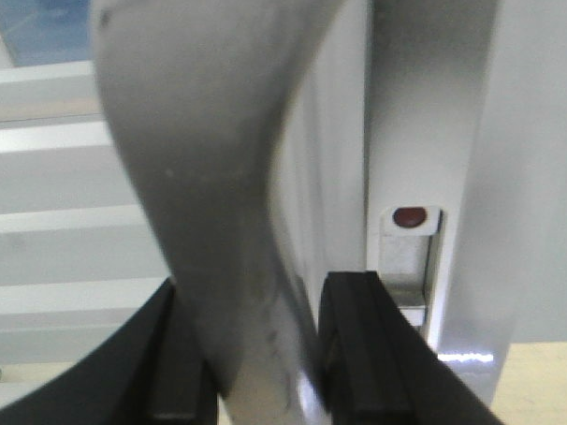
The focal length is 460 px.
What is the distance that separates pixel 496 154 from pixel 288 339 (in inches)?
4.01

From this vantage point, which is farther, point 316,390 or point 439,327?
point 439,327

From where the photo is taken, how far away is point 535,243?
169mm

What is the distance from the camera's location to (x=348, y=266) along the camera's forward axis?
0.614ft

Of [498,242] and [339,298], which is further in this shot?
[498,242]

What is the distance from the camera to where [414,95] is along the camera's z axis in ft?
0.469

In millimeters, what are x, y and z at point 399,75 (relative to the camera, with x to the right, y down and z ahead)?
(35, -42, 140)

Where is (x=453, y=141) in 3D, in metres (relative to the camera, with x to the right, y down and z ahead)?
(0.054, -0.023, 0.148)

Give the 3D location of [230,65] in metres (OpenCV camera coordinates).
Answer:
(-0.006, -0.016, 0.050)

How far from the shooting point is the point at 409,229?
0.173 metres

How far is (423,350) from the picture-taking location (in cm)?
8.0

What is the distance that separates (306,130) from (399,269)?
7.1 centimetres

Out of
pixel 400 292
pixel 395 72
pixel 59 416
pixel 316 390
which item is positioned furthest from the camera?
pixel 400 292

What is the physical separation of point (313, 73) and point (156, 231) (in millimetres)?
93

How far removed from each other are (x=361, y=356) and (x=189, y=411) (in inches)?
1.12

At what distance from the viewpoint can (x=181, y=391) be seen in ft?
0.243

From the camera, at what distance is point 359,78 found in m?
0.140

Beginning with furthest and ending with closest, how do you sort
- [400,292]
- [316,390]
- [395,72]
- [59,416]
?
[400,292] > [395,72] > [316,390] > [59,416]

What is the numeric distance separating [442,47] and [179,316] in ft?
0.336

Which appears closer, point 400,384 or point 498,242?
point 400,384

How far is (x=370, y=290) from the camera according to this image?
96 mm

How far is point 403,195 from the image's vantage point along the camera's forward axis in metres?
0.164
